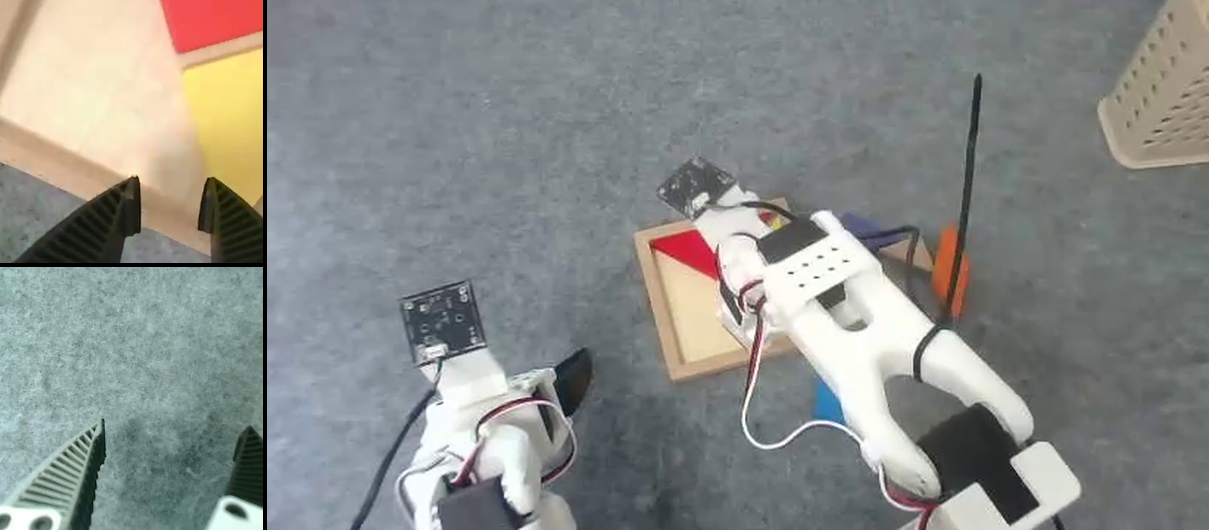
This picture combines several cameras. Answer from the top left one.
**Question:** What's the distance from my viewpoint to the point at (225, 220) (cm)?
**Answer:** Roughly 10 centimetres.

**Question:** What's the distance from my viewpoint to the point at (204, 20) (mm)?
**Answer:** Approximately 114 millimetres.

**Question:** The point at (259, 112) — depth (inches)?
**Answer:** About 5 inches from the camera.

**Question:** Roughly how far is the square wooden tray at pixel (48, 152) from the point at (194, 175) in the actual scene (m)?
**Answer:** approx 0.06 metres

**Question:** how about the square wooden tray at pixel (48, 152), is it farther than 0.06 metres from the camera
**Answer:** yes

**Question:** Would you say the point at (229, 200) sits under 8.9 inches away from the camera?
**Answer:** yes

